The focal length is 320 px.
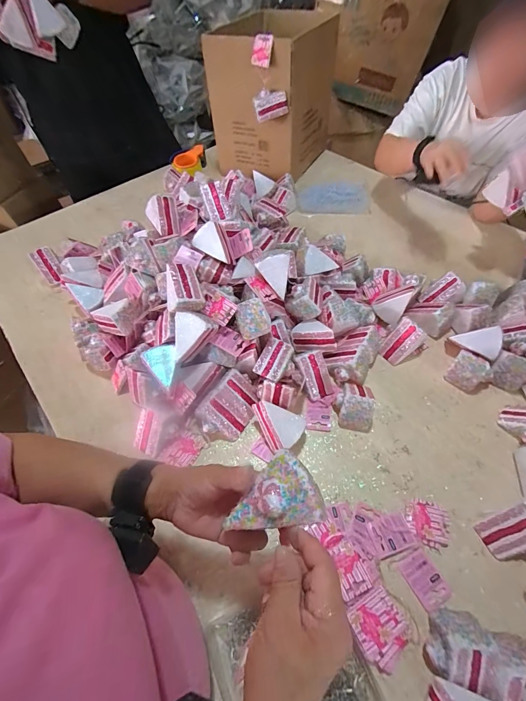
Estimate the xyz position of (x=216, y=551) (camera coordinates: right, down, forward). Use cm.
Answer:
(-7.1, 30.5, 48.1)

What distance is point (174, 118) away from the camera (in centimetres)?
230.0

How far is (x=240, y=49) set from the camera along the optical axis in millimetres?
918

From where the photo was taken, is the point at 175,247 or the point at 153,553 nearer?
the point at 153,553

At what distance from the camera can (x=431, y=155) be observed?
74.9 centimetres

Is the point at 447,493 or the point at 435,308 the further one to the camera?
the point at 435,308

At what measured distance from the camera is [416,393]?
0.619m

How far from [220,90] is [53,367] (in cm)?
102.4

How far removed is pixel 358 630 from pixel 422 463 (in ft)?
0.855

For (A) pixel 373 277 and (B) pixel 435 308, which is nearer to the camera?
(B) pixel 435 308

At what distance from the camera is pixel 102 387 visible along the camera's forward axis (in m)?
0.675

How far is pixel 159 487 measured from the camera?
327 millimetres

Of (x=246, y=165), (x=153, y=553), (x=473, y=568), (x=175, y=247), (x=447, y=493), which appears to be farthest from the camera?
(x=246, y=165)

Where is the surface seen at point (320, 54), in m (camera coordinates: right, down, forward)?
(0.174, -0.904, 0.967)

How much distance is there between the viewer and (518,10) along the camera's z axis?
693 mm

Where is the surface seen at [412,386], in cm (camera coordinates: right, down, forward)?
(29.6, 7.2, 62.8)

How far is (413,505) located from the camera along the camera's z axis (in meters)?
0.496

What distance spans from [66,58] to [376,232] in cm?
102.7

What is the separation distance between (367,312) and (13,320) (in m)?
0.883

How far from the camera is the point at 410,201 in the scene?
0.997 meters

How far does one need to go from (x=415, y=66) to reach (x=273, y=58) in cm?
161.5

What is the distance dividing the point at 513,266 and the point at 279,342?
0.655 metres

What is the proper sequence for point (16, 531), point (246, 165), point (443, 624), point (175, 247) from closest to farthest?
1. point (16, 531)
2. point (443, 624)
3. point (175, 247)
4. point (246, 165)
